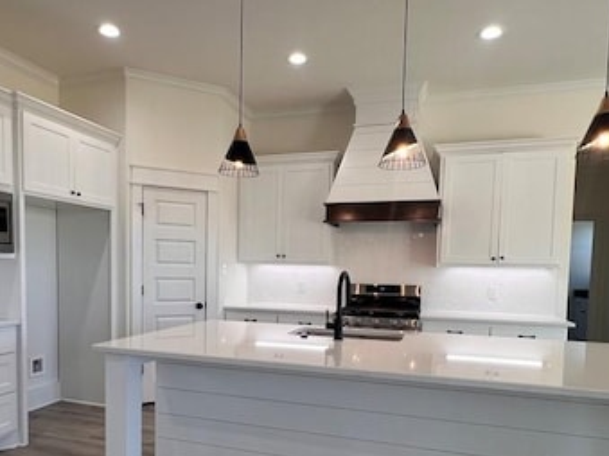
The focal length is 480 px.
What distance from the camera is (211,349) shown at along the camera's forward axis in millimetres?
2177

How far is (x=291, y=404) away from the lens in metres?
2.39

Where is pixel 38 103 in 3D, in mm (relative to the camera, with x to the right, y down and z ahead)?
(-1915, -869, 3452)

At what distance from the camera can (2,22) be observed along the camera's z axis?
347 centimetres

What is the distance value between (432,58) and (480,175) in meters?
1.12

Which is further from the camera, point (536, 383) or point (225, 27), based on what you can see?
point (225, 27)

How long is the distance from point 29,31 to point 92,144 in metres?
0.87

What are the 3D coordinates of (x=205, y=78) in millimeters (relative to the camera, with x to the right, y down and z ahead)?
(-922, -1326, 4538)

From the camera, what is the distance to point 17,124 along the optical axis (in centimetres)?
332

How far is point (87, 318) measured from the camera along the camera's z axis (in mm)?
4153

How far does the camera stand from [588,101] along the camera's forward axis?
182 inches

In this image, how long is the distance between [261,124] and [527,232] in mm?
2919

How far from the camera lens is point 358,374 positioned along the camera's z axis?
1.84 metres

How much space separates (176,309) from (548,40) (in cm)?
371

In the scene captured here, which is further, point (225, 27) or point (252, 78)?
point (252, 78)

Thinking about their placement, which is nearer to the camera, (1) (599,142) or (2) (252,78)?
(1) (599,142)

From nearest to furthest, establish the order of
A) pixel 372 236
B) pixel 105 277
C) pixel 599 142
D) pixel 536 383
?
1. pixel 536 383
2. pixel 599 142
3. pixel 105 277
4. pixel 372 236

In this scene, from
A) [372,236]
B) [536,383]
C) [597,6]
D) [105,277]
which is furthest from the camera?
[372,236]

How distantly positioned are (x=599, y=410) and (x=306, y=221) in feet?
10.7

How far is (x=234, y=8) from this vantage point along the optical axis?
3336 millimetres

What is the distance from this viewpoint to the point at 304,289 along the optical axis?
16.9 ft

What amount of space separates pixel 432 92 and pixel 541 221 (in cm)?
160

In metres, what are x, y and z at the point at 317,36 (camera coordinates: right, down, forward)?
(0.07, -1.36, 3.75)
